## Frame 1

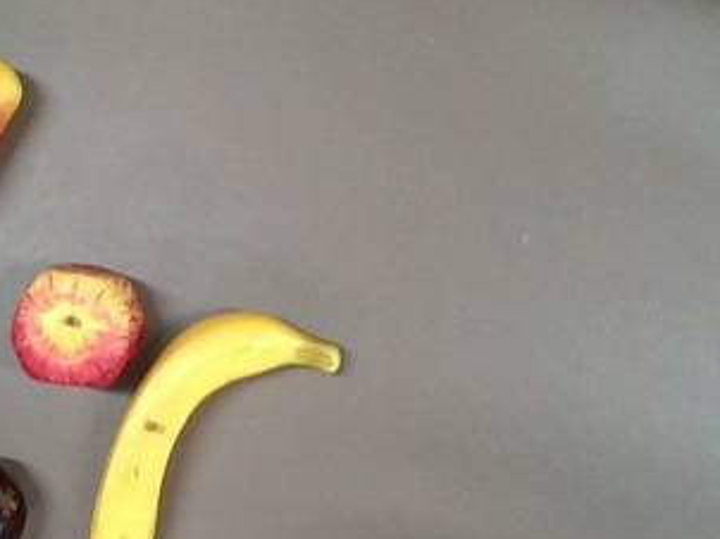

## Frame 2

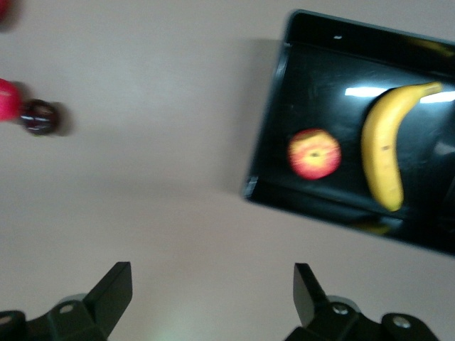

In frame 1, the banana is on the left.
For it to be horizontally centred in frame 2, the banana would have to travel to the left.
